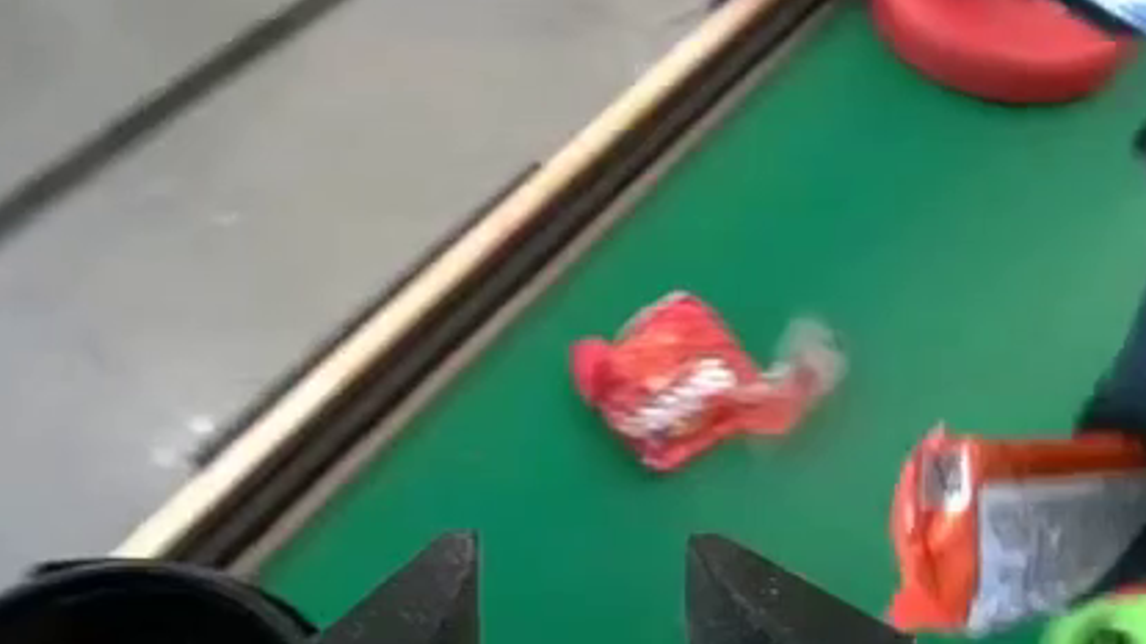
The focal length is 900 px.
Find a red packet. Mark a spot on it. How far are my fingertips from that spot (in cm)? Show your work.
Where the fingertips would meet: at (587, 571), depth: about 11.0 cm
Red packet: at (672, 382), depth: about 39.6 cm
Forward = object depth - fingertip depth = 39.6 - 11.0 = 28.6 cm
Right of the fingertips: about 6.4 cm
Down from the fingertips: about -3.3 cm
Straight-line distance = sqrt(forward^2 + right^2 + down^2) = sqrt(28.6^2 + 6.4^2 + (-3.3)^2) = 29.5 cm
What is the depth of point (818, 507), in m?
0.383
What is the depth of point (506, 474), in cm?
39.2
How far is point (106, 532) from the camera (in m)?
1.243
